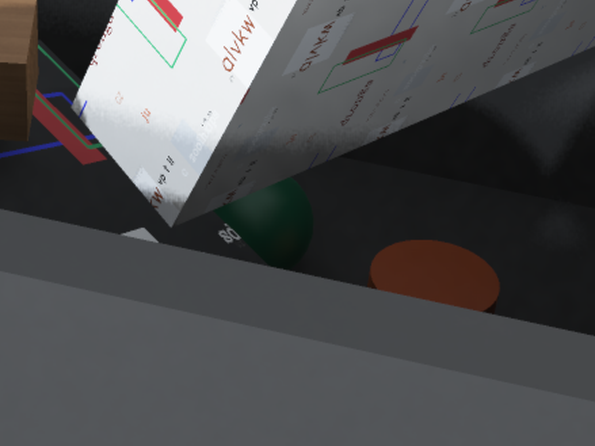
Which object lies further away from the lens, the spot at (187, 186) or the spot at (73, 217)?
The farther one is the spot at (73, 217).
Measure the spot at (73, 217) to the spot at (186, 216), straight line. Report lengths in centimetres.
Roughly 7.3 cm.
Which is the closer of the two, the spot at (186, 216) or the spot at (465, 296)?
The spot at (186, 216), by the look of it.
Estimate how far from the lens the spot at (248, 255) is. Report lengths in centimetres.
Close to 49.0 cm.
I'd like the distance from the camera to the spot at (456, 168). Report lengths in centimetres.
It's 66.2 cm away.
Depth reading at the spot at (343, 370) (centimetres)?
Its depth is about 22.9 cm.
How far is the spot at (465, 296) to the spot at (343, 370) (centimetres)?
About 32.2 cm apart.
